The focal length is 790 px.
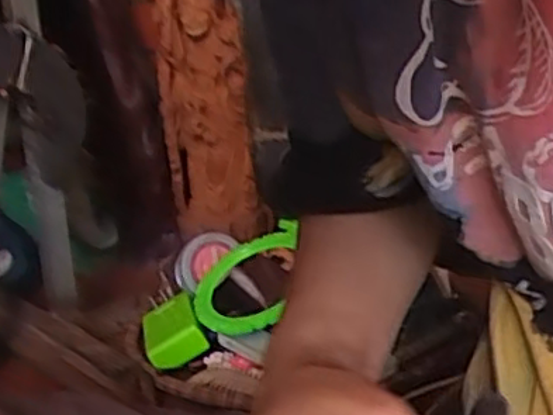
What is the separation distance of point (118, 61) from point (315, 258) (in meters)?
0.641

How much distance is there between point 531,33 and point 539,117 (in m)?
0.024

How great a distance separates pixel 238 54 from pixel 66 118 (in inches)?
9.73

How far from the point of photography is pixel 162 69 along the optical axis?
0.913m

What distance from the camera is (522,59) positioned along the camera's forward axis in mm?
229

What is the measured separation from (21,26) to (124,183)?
0.335 metres

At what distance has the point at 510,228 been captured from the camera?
29.7cm

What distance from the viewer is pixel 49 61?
0.733 meters

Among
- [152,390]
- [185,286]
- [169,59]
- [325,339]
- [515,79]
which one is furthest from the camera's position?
[169,59]

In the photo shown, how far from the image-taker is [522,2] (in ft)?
0.729

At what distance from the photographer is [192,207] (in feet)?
3.174

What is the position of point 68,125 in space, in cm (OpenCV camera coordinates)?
(-19.5, -7.6, 74.2)

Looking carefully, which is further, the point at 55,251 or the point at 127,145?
the point at 127,145

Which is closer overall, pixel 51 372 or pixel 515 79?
pixel 515 79

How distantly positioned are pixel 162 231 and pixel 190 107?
0.189 meters

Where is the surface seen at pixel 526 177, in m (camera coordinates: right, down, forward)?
(0.077, -0.009, 0.242)

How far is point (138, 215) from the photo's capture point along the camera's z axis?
1.041m

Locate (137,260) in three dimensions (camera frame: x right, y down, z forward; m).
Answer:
(-0.185, 0.071, 1.051)

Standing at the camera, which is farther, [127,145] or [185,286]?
[127,145]

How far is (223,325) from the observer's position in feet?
2.338

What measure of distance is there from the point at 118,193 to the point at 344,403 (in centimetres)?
82.3

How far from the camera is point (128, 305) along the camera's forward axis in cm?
87.3

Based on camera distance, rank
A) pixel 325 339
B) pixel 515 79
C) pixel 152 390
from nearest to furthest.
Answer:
pixel 515 79
pixel 325 339
pixel 152 390
